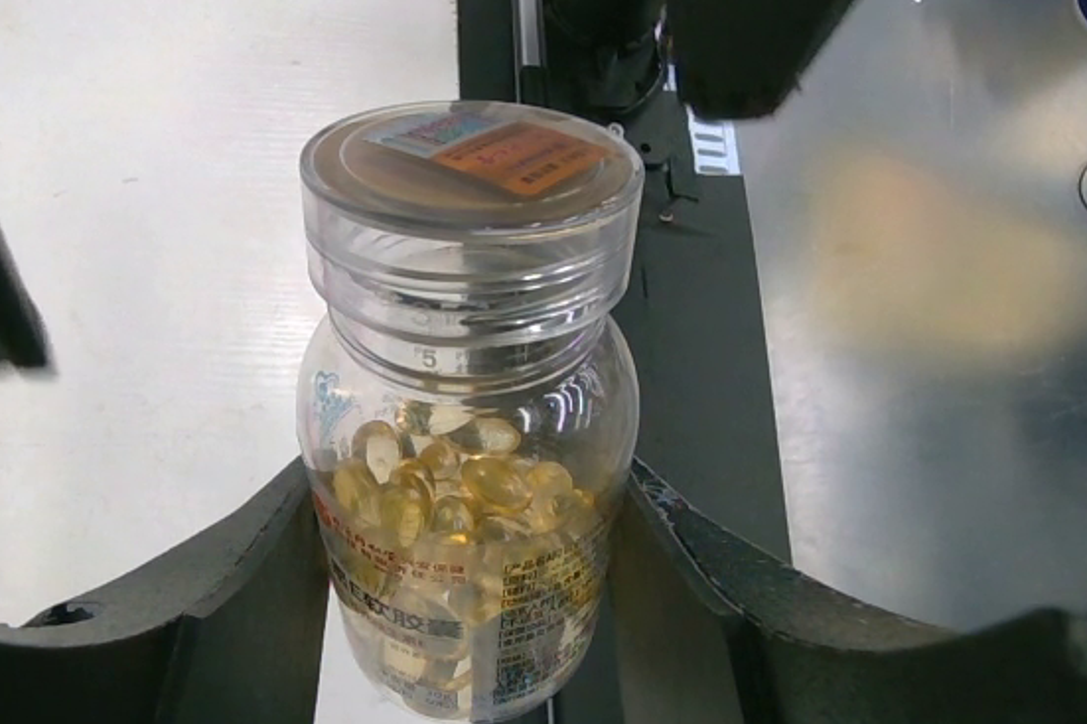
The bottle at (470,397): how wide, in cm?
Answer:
I'd say 5.0 cm.
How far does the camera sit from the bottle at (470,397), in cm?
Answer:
9.5 cm from the camera.
